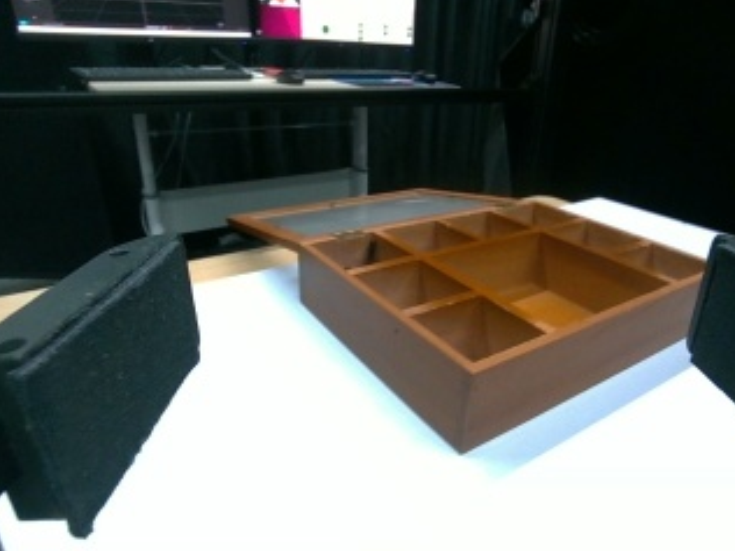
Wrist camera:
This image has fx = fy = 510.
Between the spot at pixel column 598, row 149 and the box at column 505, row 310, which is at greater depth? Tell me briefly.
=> The spot at pixel column 598, row 149 is further.
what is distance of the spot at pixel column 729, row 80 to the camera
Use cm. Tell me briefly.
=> Around 98.6 centimeters.
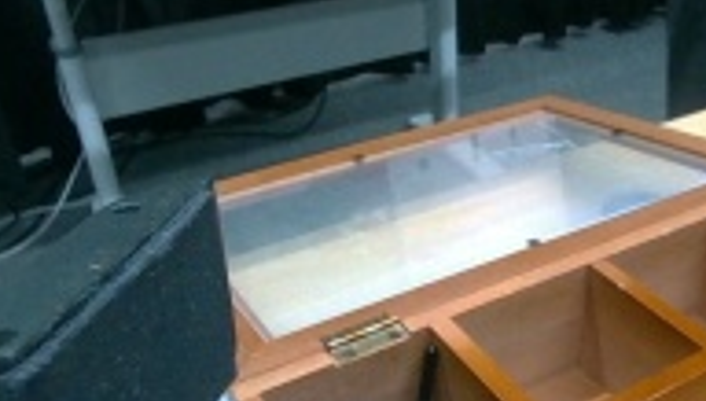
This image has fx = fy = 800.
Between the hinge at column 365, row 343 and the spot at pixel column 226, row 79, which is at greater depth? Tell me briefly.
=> The spot at pixel column 226, row 79 is further.
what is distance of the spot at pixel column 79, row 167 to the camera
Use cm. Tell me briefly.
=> Around 201.6 centimeters.
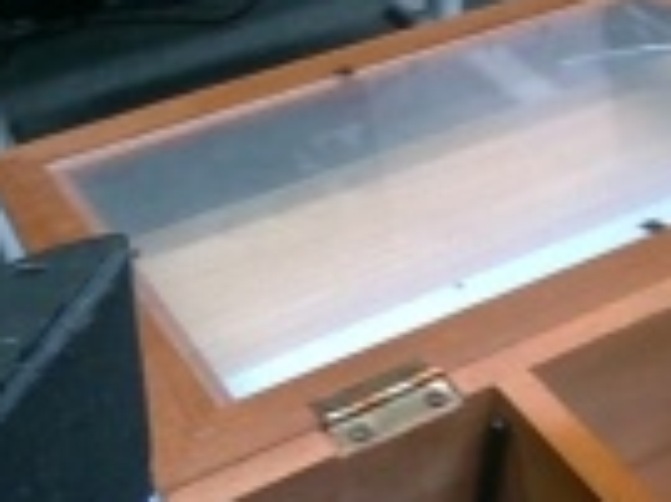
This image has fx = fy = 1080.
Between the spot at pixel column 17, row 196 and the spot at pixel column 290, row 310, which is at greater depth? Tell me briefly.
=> The spot at pixel column 17, row 196 is further.
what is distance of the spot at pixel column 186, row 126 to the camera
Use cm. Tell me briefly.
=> Around 35.5 centimeters.
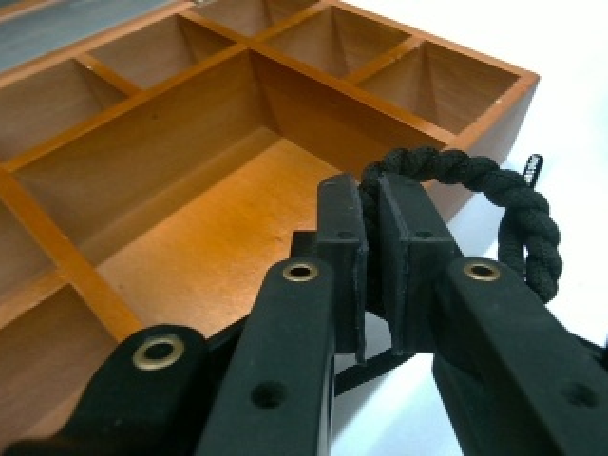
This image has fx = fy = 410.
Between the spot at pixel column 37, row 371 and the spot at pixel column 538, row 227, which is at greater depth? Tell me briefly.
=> The spot at pixel column 37, row 371 is further.
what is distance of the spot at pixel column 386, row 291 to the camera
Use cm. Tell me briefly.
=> Around 9.2 centimeters.
